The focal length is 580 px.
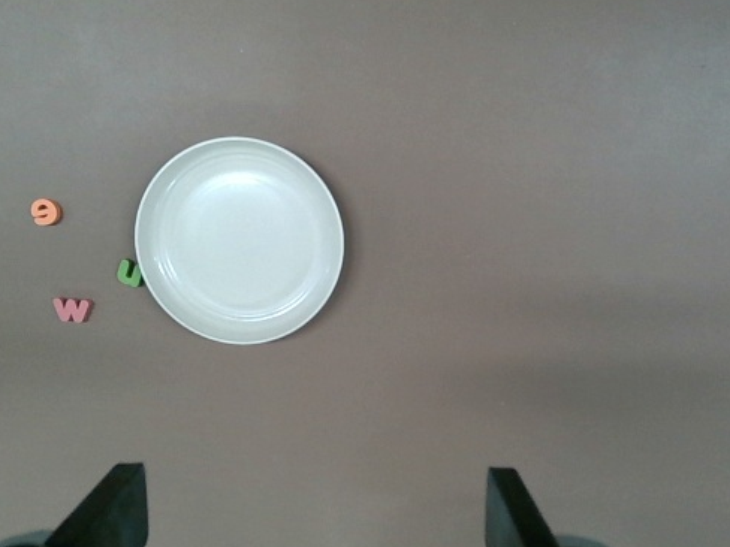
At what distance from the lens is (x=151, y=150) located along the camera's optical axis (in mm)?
556

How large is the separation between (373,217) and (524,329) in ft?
0.62

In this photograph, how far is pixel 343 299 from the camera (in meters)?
0.58

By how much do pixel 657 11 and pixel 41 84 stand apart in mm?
580

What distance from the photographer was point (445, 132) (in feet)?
1.80

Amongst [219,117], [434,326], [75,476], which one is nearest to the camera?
[219,117]

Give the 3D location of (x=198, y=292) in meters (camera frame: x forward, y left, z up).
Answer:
(0.577, 0.167, -0.019)

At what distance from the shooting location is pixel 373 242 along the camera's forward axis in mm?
569

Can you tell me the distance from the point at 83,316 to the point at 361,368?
289mm

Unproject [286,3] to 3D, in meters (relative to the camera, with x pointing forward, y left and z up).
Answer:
(0.527, 0.072, 0.248)

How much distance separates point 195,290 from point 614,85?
0.45m

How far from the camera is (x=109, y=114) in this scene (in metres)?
0.55

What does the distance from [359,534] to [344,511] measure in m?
0.03

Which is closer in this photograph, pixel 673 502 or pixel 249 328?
pixel 249 328

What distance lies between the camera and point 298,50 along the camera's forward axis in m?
0.54

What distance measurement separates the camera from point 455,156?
0.55 m

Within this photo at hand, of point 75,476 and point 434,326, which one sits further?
point 75,476

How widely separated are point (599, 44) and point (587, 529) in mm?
497

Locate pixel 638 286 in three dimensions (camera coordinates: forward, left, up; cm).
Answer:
(57.3, -27.0, -1.3)

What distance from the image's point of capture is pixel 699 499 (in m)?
0.61

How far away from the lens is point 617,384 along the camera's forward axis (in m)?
0.59

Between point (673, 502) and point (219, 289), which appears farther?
point (673, 502)

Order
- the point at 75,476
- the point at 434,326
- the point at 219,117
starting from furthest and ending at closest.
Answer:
the point at 75,476 > the point at 434,326 > the point at 219,117
